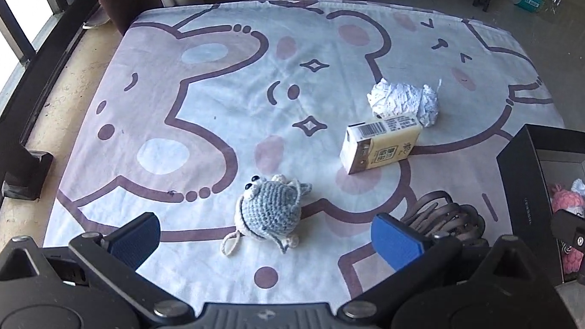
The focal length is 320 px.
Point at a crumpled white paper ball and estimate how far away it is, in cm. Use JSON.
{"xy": [404, 101], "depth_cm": 32.2}
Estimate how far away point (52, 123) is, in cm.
46.5
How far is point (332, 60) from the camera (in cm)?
41.6
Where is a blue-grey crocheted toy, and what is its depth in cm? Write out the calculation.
Position in the image: (272, 208)
Endpoints: (235, 210), (296, 225)
Apparent span = sqrt((296 - 235)**2 + (225 - 210)**2) = 63 px
Physical span ~ 5.4 cm
Depth = focal length * physical span / apparent span = 320 * 5.4 / 63 = 27.4 cm
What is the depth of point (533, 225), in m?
0.23
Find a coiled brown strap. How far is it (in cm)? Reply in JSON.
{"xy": [449, 214], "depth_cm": 23.3}
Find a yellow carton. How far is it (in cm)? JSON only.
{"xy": [381, 148], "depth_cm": 28.9}
